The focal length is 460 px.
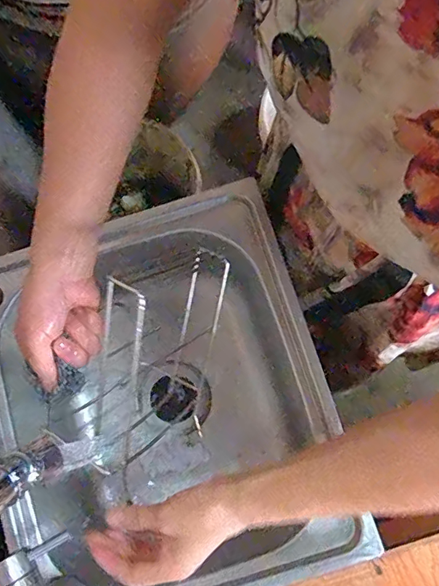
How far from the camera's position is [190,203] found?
0.556m

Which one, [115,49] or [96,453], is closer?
[115,49]

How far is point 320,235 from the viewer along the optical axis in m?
0.470

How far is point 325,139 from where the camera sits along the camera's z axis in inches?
10.65

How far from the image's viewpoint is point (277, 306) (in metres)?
0.545

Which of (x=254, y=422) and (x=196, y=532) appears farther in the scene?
(x=254, y=422)

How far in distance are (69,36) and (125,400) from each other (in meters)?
0.469

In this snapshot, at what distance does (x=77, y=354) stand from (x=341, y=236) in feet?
0.914

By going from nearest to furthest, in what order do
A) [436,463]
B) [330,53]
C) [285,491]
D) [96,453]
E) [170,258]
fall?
[330,53], [436,463], [285,491], [170,258], [96,453]

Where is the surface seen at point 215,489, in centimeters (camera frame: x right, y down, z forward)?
(-0.3, 16.6, 37.9)

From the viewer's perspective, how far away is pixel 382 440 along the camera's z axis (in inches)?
13.56

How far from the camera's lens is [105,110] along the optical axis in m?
0.384

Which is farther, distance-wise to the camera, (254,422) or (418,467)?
(254,422)

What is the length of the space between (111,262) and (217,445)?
306 millimetres

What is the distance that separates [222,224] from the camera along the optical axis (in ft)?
1.822

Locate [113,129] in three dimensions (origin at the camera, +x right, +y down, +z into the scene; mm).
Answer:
(-89, -136, 396)

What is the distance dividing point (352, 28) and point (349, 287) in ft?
0.972

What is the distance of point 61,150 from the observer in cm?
39.4

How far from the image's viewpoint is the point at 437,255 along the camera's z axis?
0.250 meters

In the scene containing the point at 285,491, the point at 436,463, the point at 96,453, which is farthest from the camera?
the point at 96,453

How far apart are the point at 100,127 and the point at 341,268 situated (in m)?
0.264

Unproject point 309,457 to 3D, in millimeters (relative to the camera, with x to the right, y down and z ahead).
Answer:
(73, 135, 370)

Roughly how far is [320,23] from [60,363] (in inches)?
13.69
